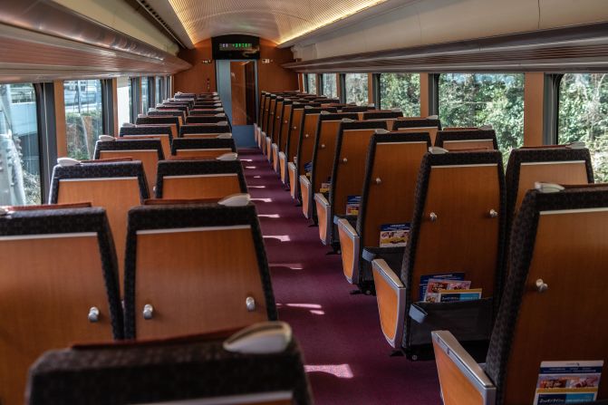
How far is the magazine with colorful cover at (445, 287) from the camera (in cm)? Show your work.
Opposite edges: (425, 289), (469, 290)
Real span ≈ 24.7 cm
Apparent span = √((469 - 425)² + (290 - 289)²) = 44 px
Focal length ≈ 710 px
Depth = focal length · real span / apparent span = 710 · 24.7 / 44 = 398.6 cm
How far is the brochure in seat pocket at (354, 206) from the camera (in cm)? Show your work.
Opposite edges: (355, 195), (350, 216)
Real span ≈ 18.5 cm
Apparent span = √((355 - 350)² + (216 - 195)²) = 22 px
Depth = focal length · real span / apparent span = 710 · 18.5 / 22 = 597.0 cm
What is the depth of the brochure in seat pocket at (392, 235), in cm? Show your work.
Opposite edges: (379, 235), (408, 235)
Real span ≈ 21.3 cm
Apparent span = 408 - 379 = 29 px
Depth = focal length · real span / apparent span = 710 · 21.3 / 29 = 521.5 cm
